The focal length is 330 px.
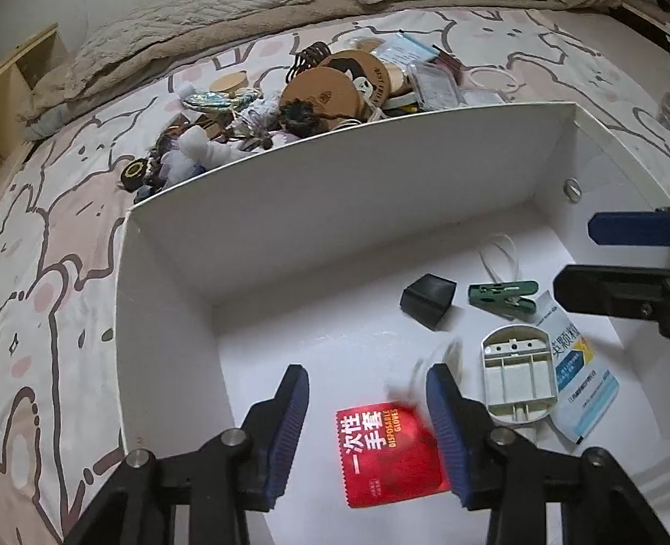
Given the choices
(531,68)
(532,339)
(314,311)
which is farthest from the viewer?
(531,68)

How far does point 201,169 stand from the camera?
0.998ft

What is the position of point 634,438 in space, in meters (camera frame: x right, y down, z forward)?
(0.215, 0.119, 0.144)

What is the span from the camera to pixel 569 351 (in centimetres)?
18.4

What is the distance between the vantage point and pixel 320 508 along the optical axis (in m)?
0.17

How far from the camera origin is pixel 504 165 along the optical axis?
221mm

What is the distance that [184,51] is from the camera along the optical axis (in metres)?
0.61

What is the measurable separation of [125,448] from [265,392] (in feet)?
0.42

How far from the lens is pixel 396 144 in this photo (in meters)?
0.18

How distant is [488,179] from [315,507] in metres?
0.26

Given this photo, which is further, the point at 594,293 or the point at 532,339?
the point at 532,339

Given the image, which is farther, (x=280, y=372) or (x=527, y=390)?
(x=280, y=372)

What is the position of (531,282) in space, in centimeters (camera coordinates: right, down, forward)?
(13.7, 0.6, 20.4)

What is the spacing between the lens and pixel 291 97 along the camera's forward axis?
13.93 inches

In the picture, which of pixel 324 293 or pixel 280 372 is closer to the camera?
pixel 280 372

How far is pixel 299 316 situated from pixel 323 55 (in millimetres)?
388

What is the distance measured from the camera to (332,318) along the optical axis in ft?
0.78

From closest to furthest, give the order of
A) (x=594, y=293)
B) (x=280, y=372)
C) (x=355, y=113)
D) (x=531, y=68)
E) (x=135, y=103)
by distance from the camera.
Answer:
1. (x=594, y=293)
2. (x=280, y=372)
3. (x=355, y=113)
4. (x=531, y=68)
5. (x=135, y=103)

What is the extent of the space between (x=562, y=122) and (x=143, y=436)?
0.32m

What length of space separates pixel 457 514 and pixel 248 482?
0.16 metres

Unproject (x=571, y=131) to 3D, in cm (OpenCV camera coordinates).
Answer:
(17.6, -11.1, 18.9)

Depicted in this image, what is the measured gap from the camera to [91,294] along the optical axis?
30.1cm

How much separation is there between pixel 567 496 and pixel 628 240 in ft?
0.49
